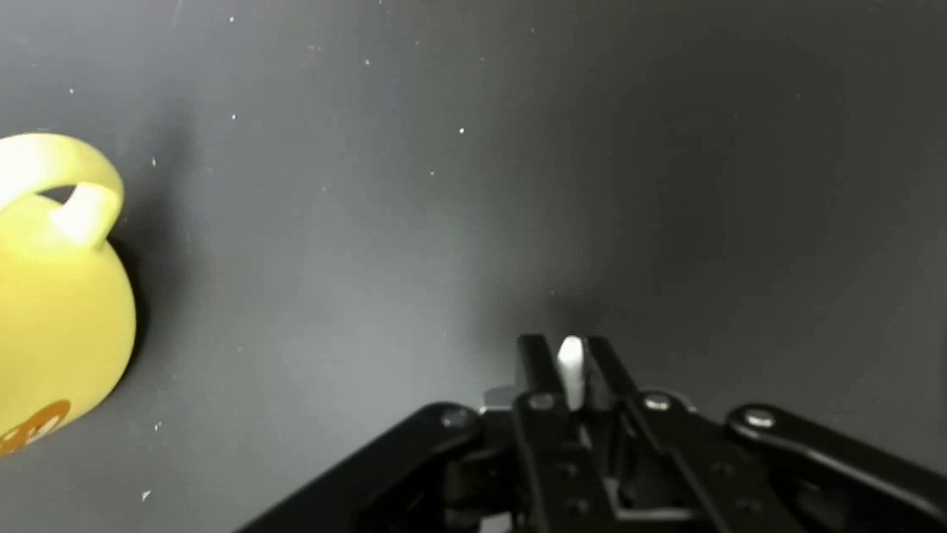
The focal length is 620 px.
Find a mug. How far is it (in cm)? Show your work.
Position in the image: (24, 331)
Opposite edges: (24, 134), (24, 445)
Apparent span = 445 − 134 = 311 px
Actual span ≈ 9.2 cm
Distance = focal length × actual span ÷ apparent span = 620 × 9.2 ÷ 311 = 18.3 cm
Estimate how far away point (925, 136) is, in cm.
19.5
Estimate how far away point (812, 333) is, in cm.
20.8
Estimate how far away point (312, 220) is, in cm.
22.0
